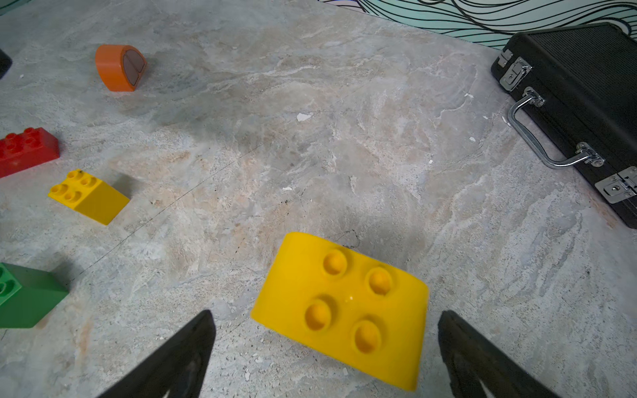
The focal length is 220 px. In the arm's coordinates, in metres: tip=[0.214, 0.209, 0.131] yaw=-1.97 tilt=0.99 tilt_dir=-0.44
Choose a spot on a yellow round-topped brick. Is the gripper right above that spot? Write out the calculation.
Yellow round-topped brick: at (340, 310)
Where the gripper would land: (325, 324)
Gap right in the image: about 0.004 m
Gap up in the image: about 0.003 m
Image right, in the arm's axes = (cos(yaw), sin(yaw)) = (cos(-1.97), sin(-1.97)) = (-0.389, -0.921)
Image up, in the arm's axes = (-sin(yaw), cos(yaw)) = (0.921, -0.389)
Move = gap right * image right + gap up * image up = 0.004 * (-0.389, -0.921) + 0.003 * (0.921, -0.389) = (0.001, -0.005) m
New position = tip + move = (0.214, 0.209) + (0.001, -0.005) = (0.215, 0.204) m
Length of the move = sqrt(0.001^2 + (-0.005)^2) = 0.005 m
Lined up (within 0.02 m)? 0.005 < 0.02, so yes
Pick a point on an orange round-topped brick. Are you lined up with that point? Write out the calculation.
Orange round-topped brick: at (119, 67)
Where the gripper would land: (325, 324)
Gap right in the image: about -0.274 m
Gap up in the image: about 0.287 m
Image right, in the arm's axes = (cos(yaw), sin(yaw)) = (cos(-1.97), sin(-1.97)) = (-0.389, -0.921)
Image up, in the arm's axes = (-sin(yaw), cos(yaw)) = (0.921, -0.389)
Move = gap right * image right + gap up * image up = -0.274 * (-0.389, -0.921) + 0.287 * (0.921, -0.389) = (0.371, 0.141) m
New position = tip + move = (0.214, 0.209) + (0.371, 0.141) = (0.585, 0.350) m
Length of the move = sqrt(0.371^2 + 0.141^2) = 0.397 m
Lined up (within 0.02 m)? 0.397 >= 0.02, so no
